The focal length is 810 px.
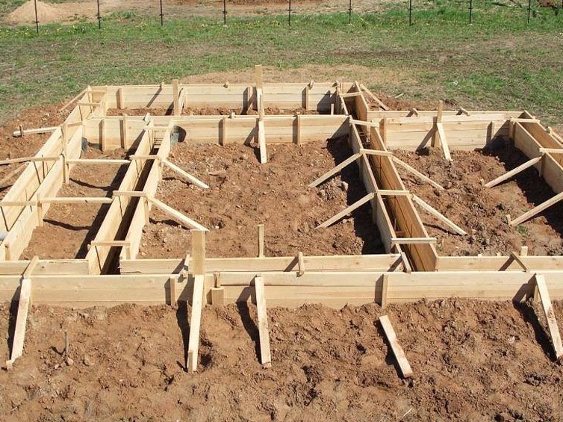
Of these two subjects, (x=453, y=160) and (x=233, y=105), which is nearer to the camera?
(x=453, y=160)

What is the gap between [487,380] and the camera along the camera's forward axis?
7.02 m

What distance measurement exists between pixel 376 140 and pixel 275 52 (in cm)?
841

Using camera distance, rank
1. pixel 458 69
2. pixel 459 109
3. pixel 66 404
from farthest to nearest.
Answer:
1. pixel 458 69
2. pixel 459 109
3. pixel 66 404

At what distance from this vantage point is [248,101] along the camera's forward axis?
1457 cm

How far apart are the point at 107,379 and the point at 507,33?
1761cm

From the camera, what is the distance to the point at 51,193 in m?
10.7

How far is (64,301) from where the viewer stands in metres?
7.94

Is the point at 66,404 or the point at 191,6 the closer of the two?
the point at 66,404

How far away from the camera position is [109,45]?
2085 cm

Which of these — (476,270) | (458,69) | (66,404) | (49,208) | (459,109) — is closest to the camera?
(66,404)

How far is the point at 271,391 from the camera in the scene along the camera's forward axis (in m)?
6.96

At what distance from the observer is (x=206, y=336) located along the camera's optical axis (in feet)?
24.8

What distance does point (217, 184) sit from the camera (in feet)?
37.2

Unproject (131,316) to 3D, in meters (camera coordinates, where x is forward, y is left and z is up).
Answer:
(7.81, 1.43, -1.00)

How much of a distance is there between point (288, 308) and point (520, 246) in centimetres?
308

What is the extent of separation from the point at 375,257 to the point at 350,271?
0.97 feet

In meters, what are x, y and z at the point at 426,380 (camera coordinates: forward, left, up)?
(7.03, -1.26, -1.47)

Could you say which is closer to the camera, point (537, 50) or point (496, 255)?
point (496, 255)

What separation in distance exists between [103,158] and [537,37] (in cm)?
1342

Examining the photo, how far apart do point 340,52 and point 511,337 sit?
12928mm

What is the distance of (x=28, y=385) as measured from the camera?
23.2 feet

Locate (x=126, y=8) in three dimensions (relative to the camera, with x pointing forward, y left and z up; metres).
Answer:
(27.47, 5.18, 6.78)
